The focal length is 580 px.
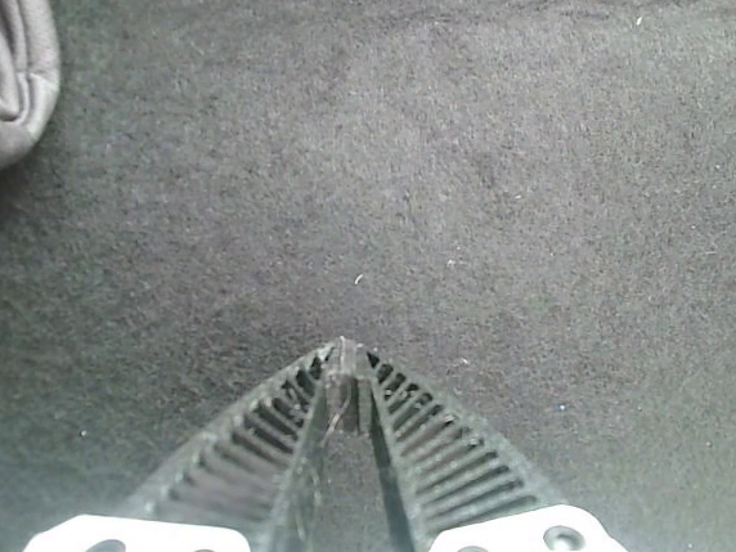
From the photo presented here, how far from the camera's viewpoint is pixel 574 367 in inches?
6.90

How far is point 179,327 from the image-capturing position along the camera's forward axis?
15.8 cm

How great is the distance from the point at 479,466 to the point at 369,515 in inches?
2.85

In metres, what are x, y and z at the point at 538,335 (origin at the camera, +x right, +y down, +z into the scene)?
(0.051, 0.018, 0.175)

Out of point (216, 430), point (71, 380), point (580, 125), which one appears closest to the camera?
point (216, 430)

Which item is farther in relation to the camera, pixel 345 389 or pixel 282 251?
pixel 282 251

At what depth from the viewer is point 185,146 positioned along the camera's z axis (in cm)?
16.8

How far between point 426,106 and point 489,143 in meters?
0.023

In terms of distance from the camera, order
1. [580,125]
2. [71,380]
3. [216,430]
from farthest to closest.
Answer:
[580,125]
[71,380]
[216,430]

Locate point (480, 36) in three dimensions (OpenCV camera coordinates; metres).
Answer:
(0.037, -0.079, 0.193)

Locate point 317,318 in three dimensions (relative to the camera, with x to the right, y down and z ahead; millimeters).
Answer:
(-14, 12, 165)

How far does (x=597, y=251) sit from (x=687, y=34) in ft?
0.304

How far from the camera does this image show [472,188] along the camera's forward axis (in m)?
0.181

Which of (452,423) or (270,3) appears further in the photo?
(270,3)

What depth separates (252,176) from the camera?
6.70 inches

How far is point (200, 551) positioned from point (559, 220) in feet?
0.481

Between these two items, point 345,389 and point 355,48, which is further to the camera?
point 355,48

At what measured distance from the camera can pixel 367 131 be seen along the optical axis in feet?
0.587

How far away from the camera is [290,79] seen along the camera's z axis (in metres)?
0.178

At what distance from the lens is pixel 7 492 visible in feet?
0.472

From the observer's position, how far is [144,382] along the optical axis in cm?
15.4

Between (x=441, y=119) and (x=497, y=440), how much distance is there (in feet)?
0.381

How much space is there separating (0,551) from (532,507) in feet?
0.423
